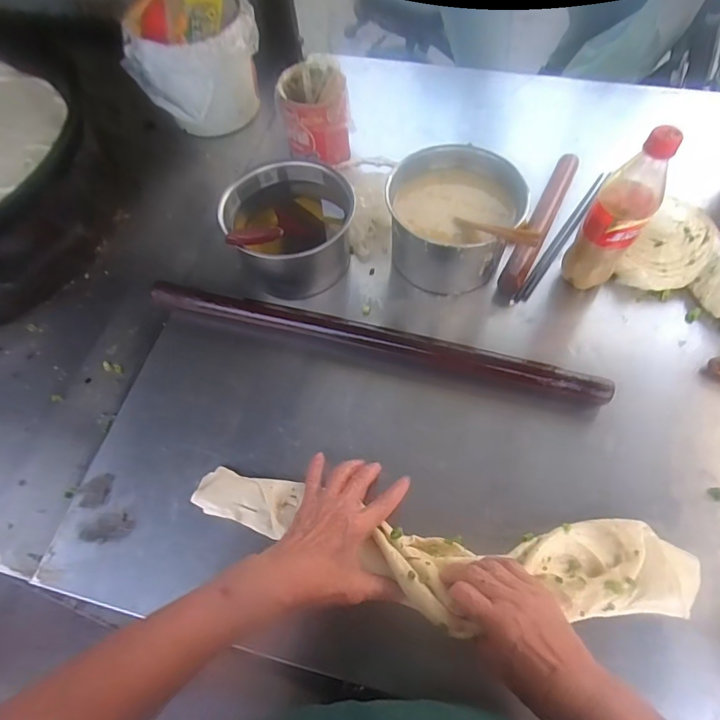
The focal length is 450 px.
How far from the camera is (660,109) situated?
1.207 metres

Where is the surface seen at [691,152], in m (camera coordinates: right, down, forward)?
(0.834, -0.523, 1.140)

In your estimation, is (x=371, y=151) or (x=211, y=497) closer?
(x=211, y=497)

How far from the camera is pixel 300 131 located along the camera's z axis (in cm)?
68.8

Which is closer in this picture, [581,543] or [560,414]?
[581,543]

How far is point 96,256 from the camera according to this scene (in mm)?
699

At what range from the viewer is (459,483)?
1.761 feet

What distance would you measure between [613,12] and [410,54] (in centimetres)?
63.8

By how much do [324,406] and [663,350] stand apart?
0.434 meters

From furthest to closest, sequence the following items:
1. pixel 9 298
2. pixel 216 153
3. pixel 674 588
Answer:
pixel 216 153, pixel 9 298, pixel 674 588

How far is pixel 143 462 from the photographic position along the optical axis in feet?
1.745

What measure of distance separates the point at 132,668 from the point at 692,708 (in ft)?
1.580

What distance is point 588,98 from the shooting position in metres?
1.267

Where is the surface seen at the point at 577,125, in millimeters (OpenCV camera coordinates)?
(631, -680, 1318)

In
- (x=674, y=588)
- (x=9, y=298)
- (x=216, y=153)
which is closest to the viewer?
(x=674, y=588)

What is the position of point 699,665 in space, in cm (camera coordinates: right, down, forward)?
(32.4, 29.1, 42.5)

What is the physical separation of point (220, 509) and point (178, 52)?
67.3 cm

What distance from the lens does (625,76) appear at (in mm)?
1303

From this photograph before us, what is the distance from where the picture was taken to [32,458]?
0.557m

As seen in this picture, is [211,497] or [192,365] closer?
[211,497]

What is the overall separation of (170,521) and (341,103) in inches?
24.11

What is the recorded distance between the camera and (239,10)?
0.719m

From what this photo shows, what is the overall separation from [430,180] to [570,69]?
1.256m
